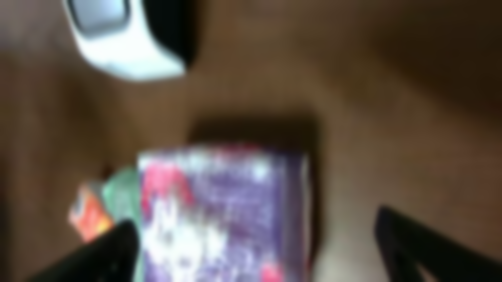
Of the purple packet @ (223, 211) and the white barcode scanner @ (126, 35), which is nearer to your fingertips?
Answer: the purple packet
